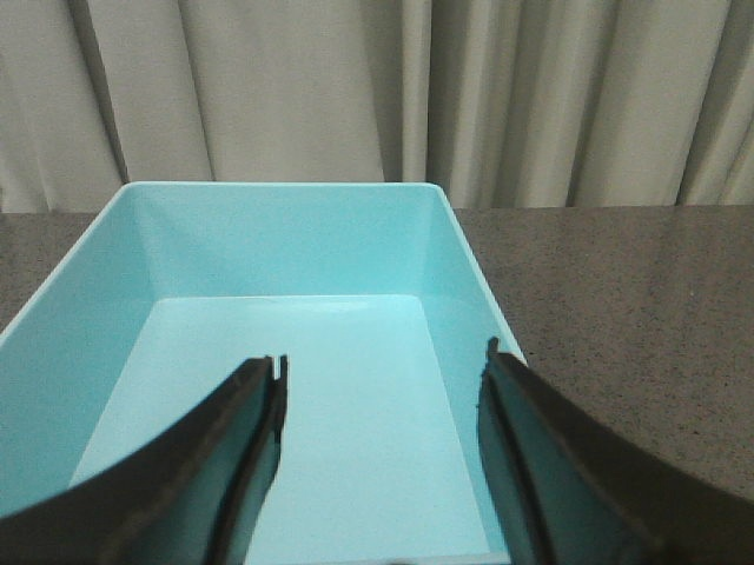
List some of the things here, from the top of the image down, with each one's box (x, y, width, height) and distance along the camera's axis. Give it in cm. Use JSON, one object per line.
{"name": "gray curtain", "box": [0, 0, 754, 212], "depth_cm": 64.7}
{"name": "light blue plastic bin", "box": [0, 182, 521, 383], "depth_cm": 46.8}

